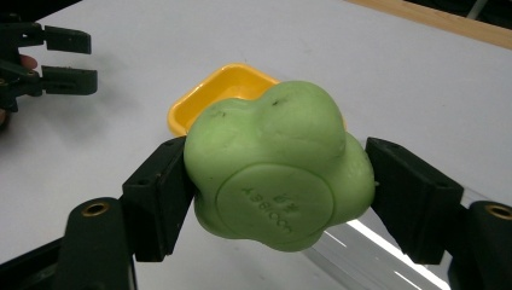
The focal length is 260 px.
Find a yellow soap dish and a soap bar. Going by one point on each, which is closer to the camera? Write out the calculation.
Yellow soap dish: at (237, 81), depth ≈ 25.1 cm
Soap bar: at (279, 172), depth ≈ 7.3 cm
Depths: 7.3 < 25.1
Answer: soap bar
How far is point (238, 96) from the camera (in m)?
0.255
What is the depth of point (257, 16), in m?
0.355
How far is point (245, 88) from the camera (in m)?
0.251
